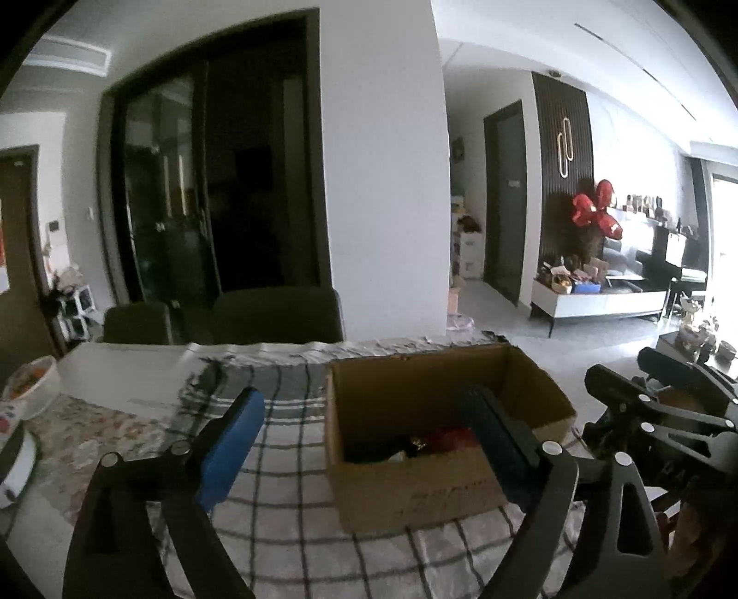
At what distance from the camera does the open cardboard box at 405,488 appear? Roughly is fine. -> It's roughly 20 centimeters from the lens.
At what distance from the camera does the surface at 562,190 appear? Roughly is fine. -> It's roughly 182 centimeters from the lens.
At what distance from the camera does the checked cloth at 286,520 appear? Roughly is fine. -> It's roughly 26 centimeters from the lens.
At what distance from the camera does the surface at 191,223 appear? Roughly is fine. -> It's roughly 133 centimeters from the lens.
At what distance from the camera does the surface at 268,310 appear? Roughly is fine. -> It's roughly 70 centimeters from the lens.
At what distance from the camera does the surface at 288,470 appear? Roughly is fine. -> It's roughly 33 centimeters from the lens.
